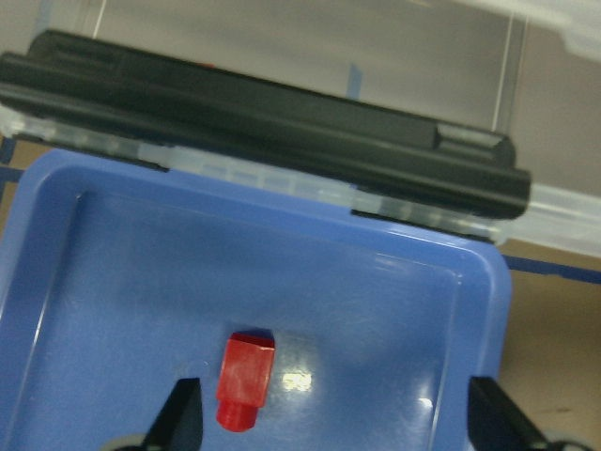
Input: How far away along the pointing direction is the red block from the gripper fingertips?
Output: About 114 millimetres.
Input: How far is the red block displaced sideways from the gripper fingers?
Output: 47 millimetres to the left.
